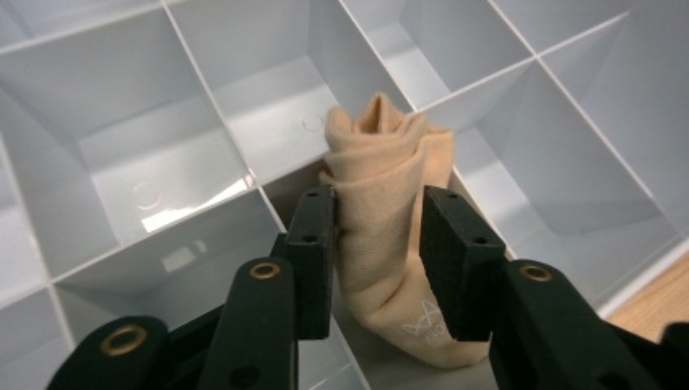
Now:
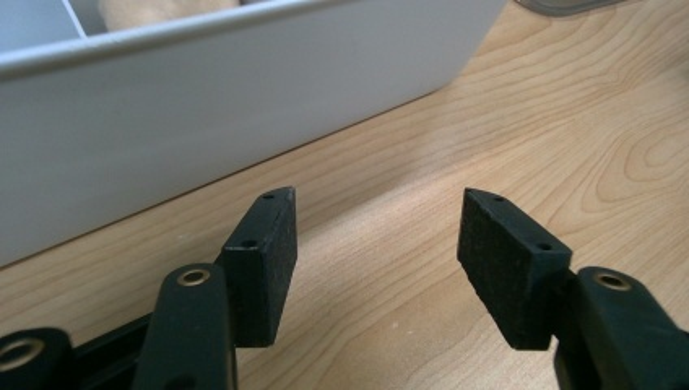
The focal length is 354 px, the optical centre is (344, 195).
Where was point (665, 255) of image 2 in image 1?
out of view
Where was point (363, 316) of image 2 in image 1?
out of view
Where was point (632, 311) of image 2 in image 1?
on the gripper
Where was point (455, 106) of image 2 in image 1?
hidden
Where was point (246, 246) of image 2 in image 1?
on the gripper
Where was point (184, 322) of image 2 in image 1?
on the gripper
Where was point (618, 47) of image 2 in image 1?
out of view
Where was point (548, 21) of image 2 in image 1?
out of view
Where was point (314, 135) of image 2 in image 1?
hidden
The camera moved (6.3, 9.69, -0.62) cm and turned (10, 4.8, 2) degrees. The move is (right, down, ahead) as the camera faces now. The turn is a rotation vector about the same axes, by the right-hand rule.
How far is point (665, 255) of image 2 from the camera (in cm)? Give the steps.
In image 1: out of view, so can't triangulate
Estimated depth ≈ 17.5 cm
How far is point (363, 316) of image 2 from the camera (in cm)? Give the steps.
In image 1: out of view, so can't triangulate
Estimated depth ≈ 13.3 cm
